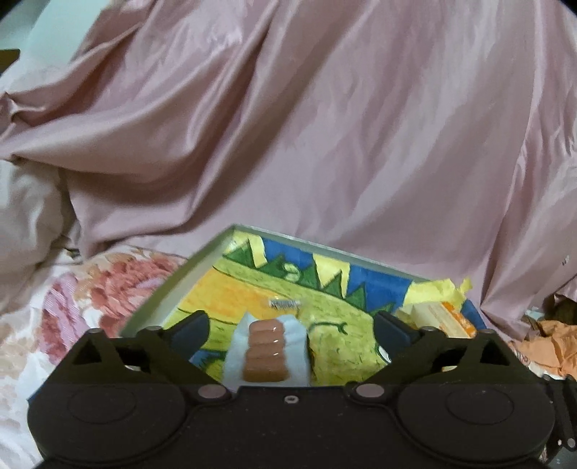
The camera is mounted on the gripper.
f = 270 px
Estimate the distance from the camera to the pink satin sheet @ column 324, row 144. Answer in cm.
About 42.5 cm
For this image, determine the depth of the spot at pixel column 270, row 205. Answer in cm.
About 46.1 cm
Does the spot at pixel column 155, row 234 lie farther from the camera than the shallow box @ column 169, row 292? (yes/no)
Yes
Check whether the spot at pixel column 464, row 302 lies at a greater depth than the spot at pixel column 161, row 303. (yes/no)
Yes
